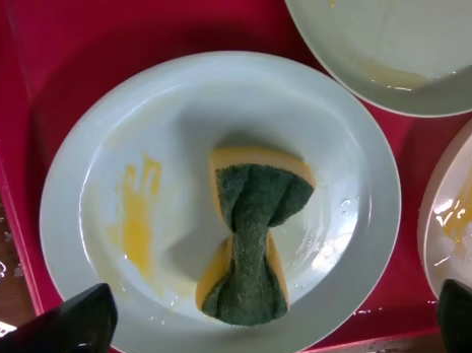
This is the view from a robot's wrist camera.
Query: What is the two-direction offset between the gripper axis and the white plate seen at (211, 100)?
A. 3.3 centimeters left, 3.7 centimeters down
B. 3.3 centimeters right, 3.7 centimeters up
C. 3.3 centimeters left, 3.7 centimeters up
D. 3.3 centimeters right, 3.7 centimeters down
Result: C
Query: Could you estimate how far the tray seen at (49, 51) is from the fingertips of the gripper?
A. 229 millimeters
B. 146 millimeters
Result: B
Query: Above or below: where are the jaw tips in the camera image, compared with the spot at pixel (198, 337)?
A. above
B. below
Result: A
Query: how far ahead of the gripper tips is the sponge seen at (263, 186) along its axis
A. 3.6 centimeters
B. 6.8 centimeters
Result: B
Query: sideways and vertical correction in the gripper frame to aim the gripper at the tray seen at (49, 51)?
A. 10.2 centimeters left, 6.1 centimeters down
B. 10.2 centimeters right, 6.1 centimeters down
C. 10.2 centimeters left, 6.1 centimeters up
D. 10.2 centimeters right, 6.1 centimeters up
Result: C
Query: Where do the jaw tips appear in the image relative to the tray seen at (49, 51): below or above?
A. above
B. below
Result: B
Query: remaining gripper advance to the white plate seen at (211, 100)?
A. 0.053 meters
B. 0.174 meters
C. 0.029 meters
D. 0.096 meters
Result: D
